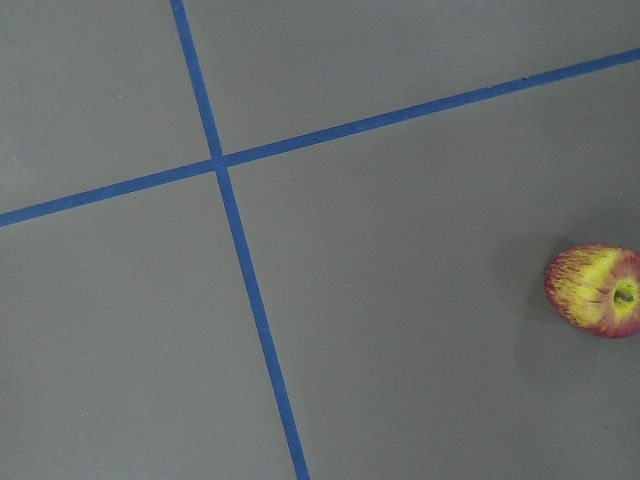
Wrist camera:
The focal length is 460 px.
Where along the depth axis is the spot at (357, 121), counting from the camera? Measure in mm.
Roughly 385 millimeters.
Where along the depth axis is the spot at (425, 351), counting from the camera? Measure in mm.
Roughly 383 millimeters.
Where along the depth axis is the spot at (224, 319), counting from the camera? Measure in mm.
Roughly 376 millimeters.
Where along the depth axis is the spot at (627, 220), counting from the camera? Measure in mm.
Roughly 394 millimeters.
